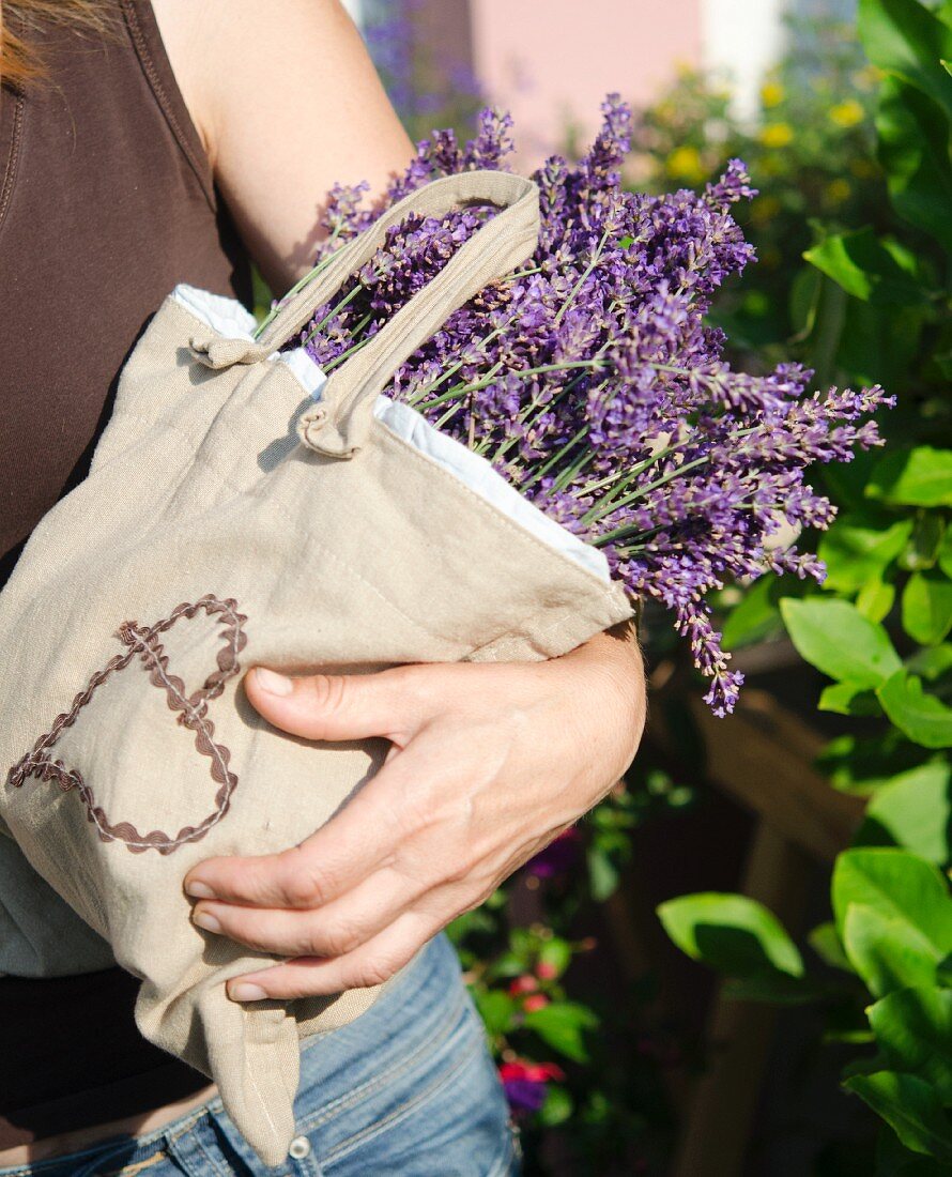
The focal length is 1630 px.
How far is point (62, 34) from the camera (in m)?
0.741
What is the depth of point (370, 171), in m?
0.775
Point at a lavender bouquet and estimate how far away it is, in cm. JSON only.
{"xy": [608, 372], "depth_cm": 63.9}
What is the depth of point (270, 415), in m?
0.640
